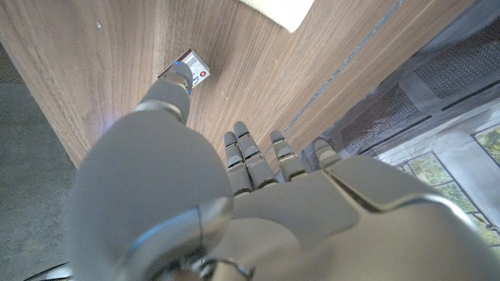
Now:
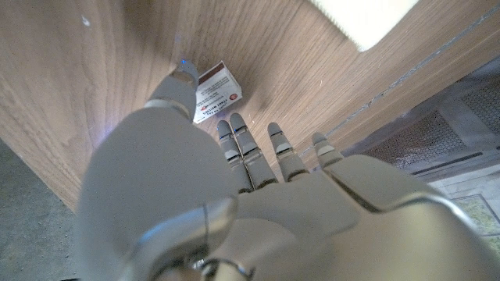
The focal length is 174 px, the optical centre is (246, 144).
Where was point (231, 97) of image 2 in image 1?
[201, 74]
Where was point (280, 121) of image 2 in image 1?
[251, 98]
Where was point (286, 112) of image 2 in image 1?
[253, 89]
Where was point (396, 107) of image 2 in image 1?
[360, 83]
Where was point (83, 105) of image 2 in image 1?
[97, 84]
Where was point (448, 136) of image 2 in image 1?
[406, 104]
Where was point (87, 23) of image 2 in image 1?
[99, 26]
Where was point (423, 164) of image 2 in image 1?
[388, 132]
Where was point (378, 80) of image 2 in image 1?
[329, 58]
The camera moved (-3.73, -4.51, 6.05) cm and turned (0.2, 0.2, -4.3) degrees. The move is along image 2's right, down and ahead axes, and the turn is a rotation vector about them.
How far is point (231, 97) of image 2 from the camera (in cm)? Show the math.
Match in image 1: (201, 74)
Lens distortion: small, but non-square pixels can throw off triangulation
Estimated depth ≈ 16.1 cm
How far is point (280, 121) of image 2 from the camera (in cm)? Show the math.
Match in image 1: (251, 98)
Lens distortion: small
Corrected for the turn = (251, 98) rotated by (-0.2, -0.2, 4.3) degrees = (254, 99)
Parallax in x = 254 − 280 = -26 px
Pixels from centre = 254 − 246 = 8 px
Depth = (focal length × move right − pixels from centre × move ahead) / parallax = (174 × (-3.73) − 8 × 6.05) / (-26) = (-649.02 − 48.4) / (-26) = -697.42 / (-26) = 26.8 cm
